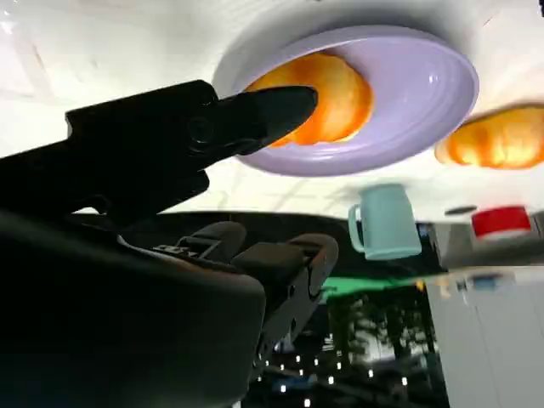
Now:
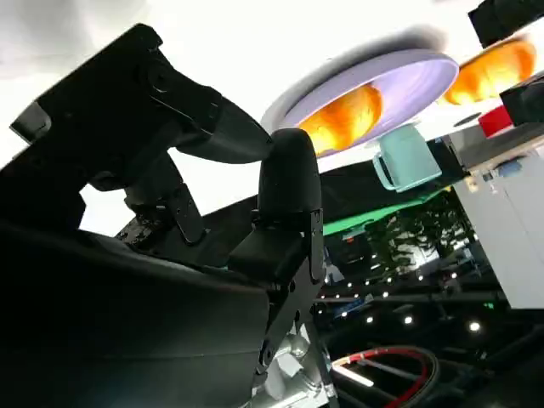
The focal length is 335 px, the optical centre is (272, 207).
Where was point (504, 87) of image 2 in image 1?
[519, 154]
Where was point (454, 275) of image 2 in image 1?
[404, 381]
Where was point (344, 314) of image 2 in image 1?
[283, 388]
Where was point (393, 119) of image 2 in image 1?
[382, 156]
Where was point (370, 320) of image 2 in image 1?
[307, 403]
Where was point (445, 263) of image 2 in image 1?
[399, 365]
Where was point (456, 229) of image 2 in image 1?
[418, 331]
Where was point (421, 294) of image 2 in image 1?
[366, 390]
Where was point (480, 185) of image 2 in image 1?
[452, 292]
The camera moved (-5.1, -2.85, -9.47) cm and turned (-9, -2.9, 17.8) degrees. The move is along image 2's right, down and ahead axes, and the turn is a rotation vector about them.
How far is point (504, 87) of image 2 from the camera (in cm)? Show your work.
Match in image 1: (519, 154)
Lens distortion: small
Corrected for the turn = (519, 154) rotated by (9, 2.9, -17.8) degrees = (522, 11)
Disparity in y = 11 − 87 = -76 px
Pixels from centre = 11 − 207 = -196 px
Depth = (focal length × move down − pixels from centre × move ahead) ÷ disparity = (335 × (-2.85) − (-196) × (-9.47)) ÷ (-76) = (-954.75 − 1856.12) ÷ (-76) = -2810.87 ÷ (-76) = 37.0 cm
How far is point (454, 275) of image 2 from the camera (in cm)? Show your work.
Match in image 1: (404, 381)
Lens distortion: small
Corrected for the turn = (404, 381) rotated by (9, 2.9, -17.8) degrees = (454, 275)
Disparity in x = 454 − 454 = 0 px, too small to triangulate
Depth by eye ≈ 461.6 cm
